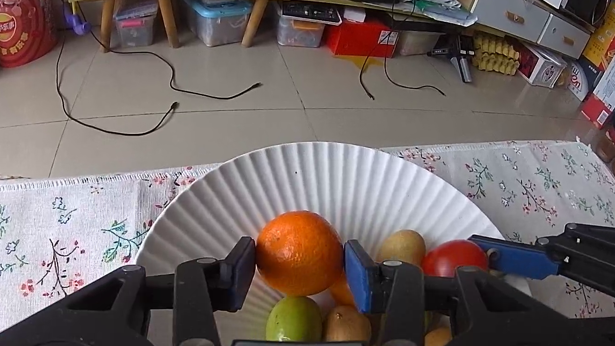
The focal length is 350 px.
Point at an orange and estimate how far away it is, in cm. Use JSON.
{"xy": [298, 247], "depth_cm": 14.1}
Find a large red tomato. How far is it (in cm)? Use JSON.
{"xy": [441, 261], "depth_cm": 15.6}
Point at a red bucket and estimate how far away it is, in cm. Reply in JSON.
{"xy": [33, 25], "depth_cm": 73.9}
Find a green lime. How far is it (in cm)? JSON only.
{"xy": [295, 320], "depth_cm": 14.3}
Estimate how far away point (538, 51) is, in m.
1.263
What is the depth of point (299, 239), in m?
0.143
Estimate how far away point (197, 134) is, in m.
0.725
